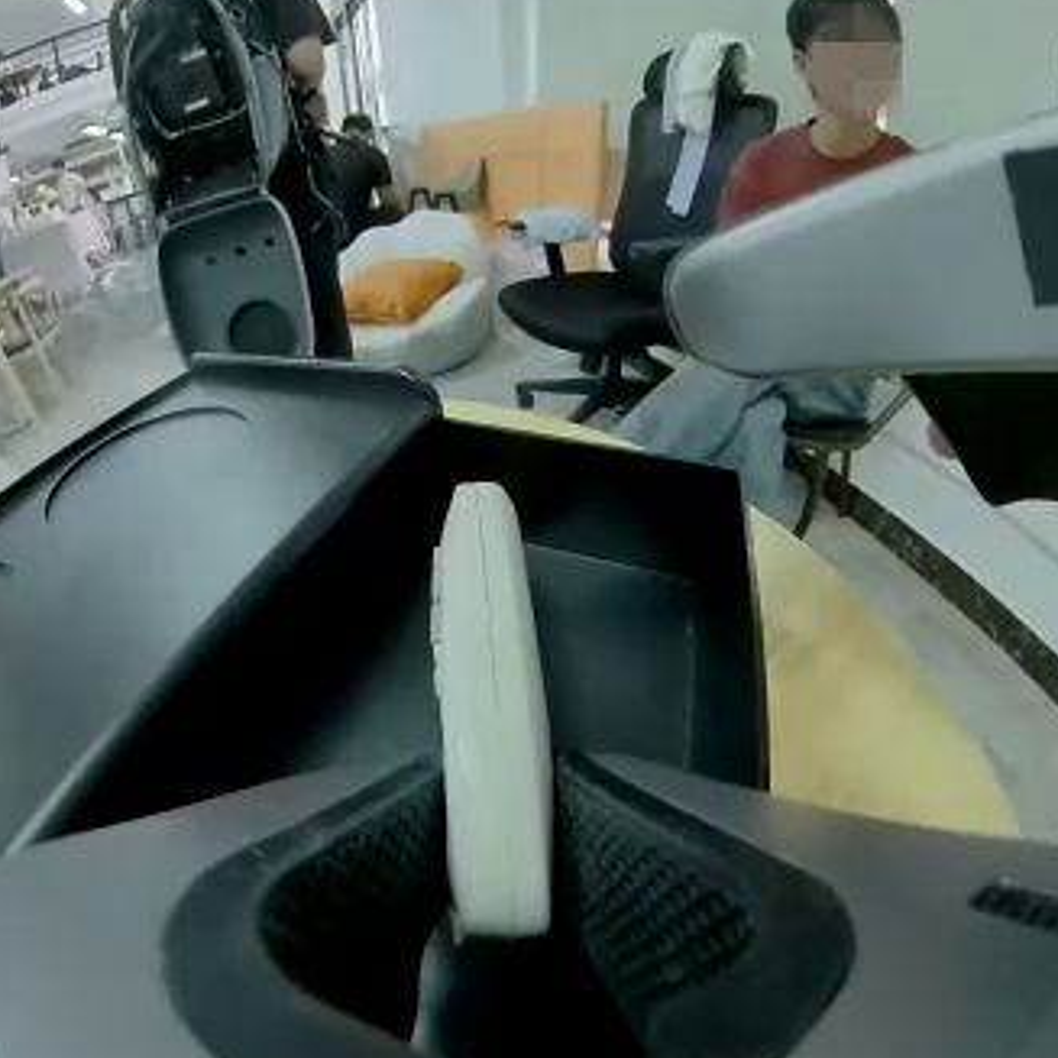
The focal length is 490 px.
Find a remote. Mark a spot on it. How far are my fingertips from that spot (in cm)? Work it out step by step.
Where the fingertips would meet: at (530, 748), depth ≈ 11.0 cm
Remote: at (493, 651), depth ≈ 9.6 cm
Ahead = object depth - fingertip depth = 9.6 - 11.0 = -1.4 cm
Right of the fingertips ≈ -0.9 cm
Down from the fingertips ≈ -2.7 cm
Straight-line distance = √(ahead² + right² + down²) = √((-1.4)² + (-0.9)² + (-2.7)²) = 3.2 cm
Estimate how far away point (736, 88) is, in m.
1.020
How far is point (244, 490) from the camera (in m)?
0.154
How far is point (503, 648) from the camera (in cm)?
9.7
